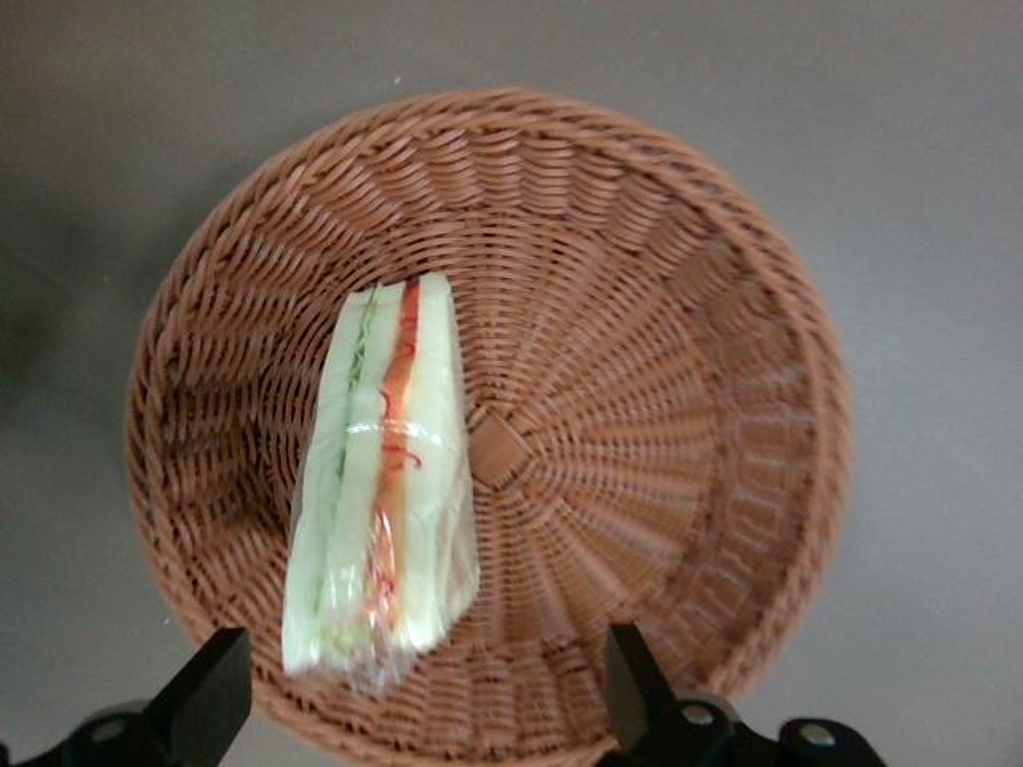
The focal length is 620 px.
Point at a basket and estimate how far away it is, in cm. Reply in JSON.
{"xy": [672, 288], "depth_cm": 28.2}
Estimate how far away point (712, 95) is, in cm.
28.7
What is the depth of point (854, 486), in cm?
31.6
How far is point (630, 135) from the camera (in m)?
0.244
